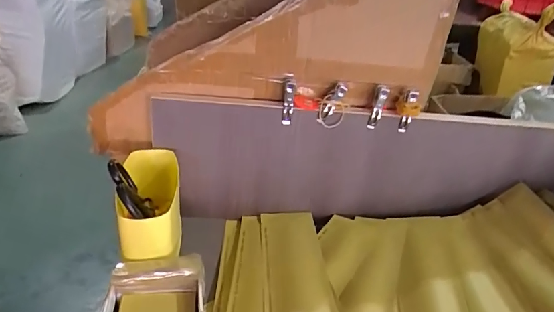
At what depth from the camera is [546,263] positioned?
455 mm

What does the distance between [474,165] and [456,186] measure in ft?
0.14

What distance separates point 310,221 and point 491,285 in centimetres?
25.4

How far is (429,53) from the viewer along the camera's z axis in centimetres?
53.0

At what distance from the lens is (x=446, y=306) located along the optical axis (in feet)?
1.41

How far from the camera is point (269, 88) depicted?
54.0cm

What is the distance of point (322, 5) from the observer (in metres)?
0.50

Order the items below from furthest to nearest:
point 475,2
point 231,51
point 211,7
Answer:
point 475,2, point 211,7, point 231,51

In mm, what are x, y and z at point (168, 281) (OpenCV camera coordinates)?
(-123, 142, 446)

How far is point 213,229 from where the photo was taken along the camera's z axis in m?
0.61

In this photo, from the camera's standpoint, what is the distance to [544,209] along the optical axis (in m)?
0.55

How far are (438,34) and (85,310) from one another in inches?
47.31

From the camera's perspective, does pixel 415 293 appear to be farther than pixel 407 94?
No

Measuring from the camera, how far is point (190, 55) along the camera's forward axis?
0.51 metres

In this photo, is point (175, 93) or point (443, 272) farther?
point (175, 93)

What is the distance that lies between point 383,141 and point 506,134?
0.565 ft

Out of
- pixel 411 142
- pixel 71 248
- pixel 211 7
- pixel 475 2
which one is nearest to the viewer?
pixel 411 142

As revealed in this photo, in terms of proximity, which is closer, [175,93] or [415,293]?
[415,293]

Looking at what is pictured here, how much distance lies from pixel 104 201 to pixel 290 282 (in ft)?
5.60

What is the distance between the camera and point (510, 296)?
1.406 ft

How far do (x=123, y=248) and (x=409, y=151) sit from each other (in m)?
0.41

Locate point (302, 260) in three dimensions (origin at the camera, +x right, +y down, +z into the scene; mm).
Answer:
(33, 138, 521)

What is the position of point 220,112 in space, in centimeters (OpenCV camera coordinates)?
(-7.8, -6.1, 54.3)
